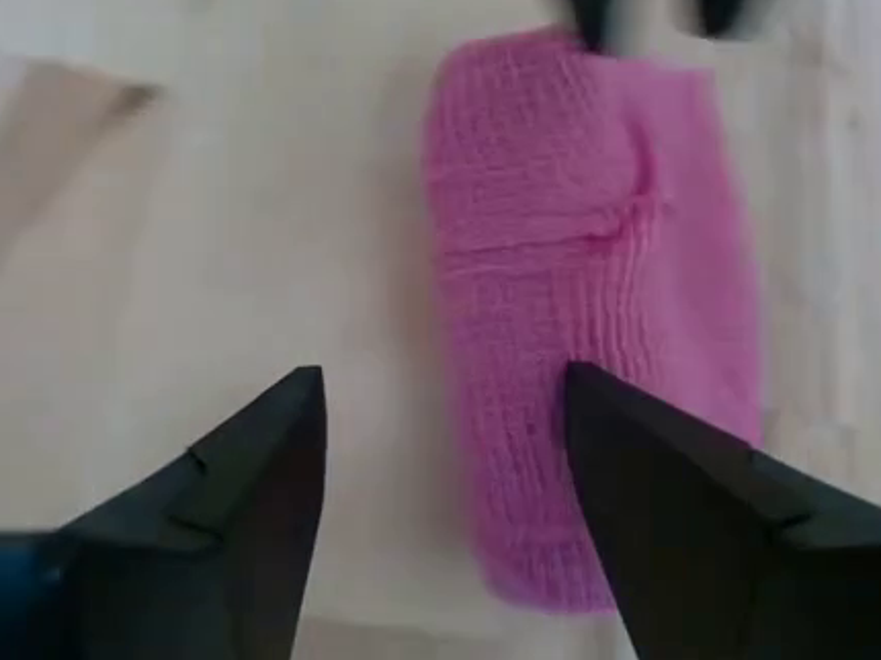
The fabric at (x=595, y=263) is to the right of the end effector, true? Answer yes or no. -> yes
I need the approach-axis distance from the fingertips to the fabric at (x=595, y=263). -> Around 0.7 inches forward.
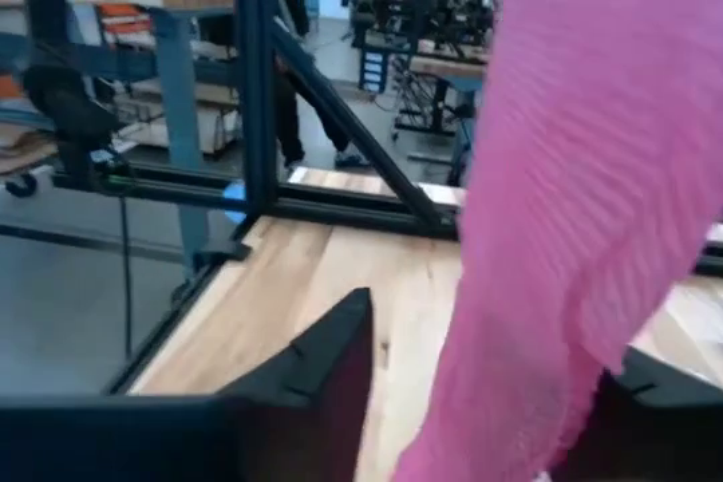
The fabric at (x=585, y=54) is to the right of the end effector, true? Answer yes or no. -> yes
